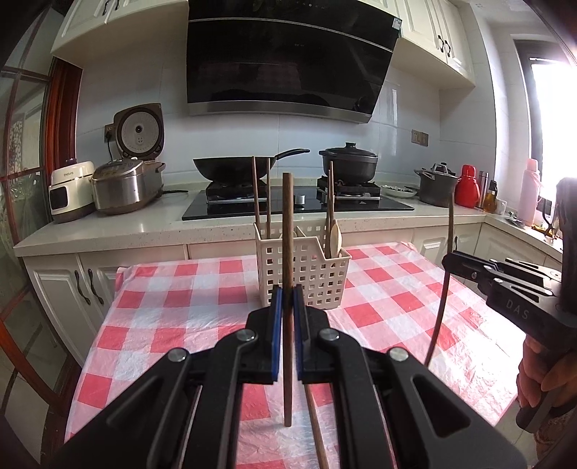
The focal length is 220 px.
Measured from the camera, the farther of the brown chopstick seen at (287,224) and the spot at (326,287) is the spot at (326,287).
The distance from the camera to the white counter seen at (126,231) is 47.6cm.
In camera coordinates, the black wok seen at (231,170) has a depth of 67.9cm.
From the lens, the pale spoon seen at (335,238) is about 37.7cm away.
